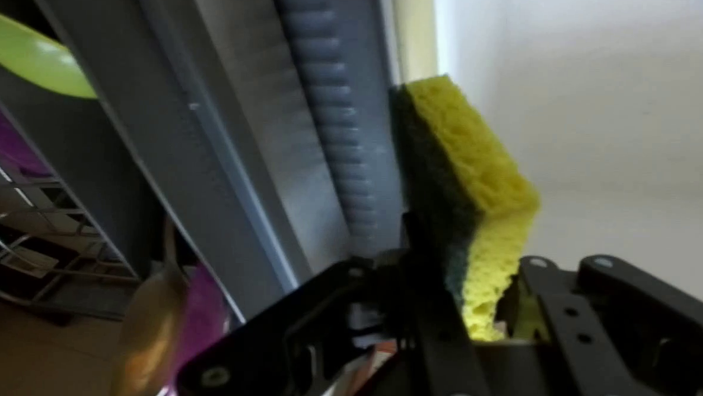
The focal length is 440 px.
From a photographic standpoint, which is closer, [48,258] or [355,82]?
[355,82]

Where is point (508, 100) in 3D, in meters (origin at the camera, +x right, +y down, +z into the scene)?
(0.153, -0.095, 0.425)

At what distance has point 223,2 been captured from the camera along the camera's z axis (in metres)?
0.168

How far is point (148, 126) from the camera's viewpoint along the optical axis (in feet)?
0.465

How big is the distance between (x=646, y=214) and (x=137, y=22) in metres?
0.503

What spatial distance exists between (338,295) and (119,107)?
0.087 meters

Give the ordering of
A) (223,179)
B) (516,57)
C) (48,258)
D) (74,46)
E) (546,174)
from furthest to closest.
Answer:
1. (48,258)
2. (546,174)
3. (516,57)
4. (223,179)
5. (74,46)

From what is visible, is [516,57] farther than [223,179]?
Yes

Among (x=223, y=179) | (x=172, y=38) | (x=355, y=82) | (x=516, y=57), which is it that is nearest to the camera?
(x=172, y=38)

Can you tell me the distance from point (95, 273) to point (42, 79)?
1.064 feet

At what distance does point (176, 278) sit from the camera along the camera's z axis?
7.78 inches

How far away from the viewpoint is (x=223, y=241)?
7.01 inches

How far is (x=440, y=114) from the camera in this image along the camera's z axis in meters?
0.115

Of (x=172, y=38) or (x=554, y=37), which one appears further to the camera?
(x=554, y=37)

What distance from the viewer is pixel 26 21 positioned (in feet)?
0.410

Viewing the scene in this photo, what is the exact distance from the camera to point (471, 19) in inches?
11.59

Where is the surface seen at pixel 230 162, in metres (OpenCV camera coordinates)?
(-0.050, -0.014, 0.178)

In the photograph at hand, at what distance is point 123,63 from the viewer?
0.132m

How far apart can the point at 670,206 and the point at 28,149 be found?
535 mm

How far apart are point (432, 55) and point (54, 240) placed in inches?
18.19

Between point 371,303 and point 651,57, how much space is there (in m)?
0.380

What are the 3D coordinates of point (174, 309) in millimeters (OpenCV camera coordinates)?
(-78, 49, 191)

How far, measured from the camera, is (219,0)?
165 millimetres
